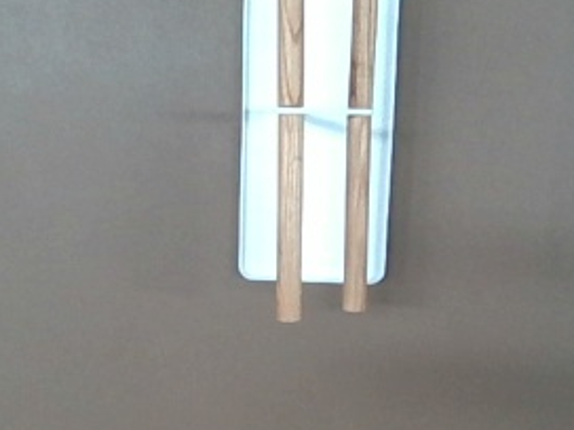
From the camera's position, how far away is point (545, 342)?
60.3 centimetres

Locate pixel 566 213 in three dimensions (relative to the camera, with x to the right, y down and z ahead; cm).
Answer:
(20.2, 0.0, 59.1)

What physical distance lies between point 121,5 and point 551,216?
0.339 meters

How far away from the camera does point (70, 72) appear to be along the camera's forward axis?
592 mm

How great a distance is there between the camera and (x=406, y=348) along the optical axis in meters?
0.606

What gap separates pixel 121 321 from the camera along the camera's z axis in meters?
0.611

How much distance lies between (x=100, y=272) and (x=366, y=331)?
0.202m

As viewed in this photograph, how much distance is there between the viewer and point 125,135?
595 mm

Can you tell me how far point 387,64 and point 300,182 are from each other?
15.4cm

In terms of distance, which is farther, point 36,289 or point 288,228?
point 36,289

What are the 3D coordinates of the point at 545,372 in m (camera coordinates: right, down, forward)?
(0.194, 0.119, 0.605)

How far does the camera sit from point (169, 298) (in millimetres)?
608

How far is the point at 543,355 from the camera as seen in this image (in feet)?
1.980

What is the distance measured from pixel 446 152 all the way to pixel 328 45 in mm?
115

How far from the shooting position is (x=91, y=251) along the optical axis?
606mm

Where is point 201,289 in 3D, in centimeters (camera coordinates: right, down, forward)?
(-6.3, 5.7, 60.6)

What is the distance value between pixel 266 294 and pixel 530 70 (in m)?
0.245

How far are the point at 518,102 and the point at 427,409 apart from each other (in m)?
0.235

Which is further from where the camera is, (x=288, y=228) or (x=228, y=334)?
(x=228, y=334)

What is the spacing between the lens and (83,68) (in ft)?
1.940
